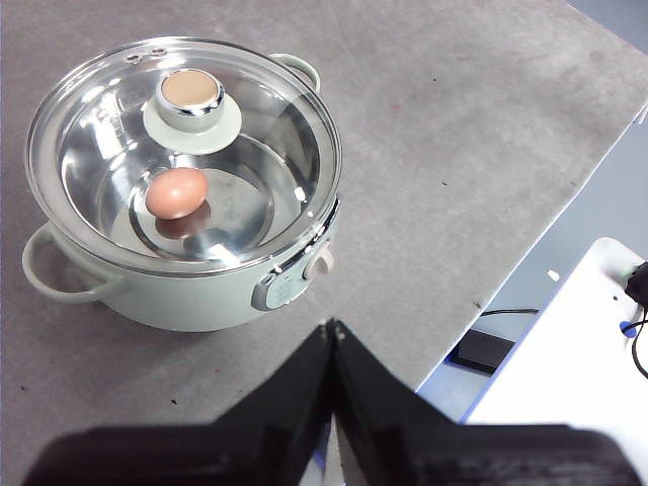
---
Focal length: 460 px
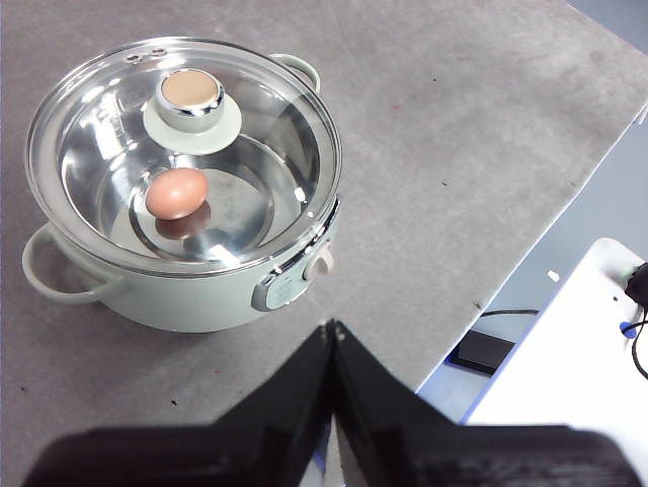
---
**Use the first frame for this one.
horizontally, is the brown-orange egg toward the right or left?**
Left.

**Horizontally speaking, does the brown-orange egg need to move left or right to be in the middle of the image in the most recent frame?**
Right.

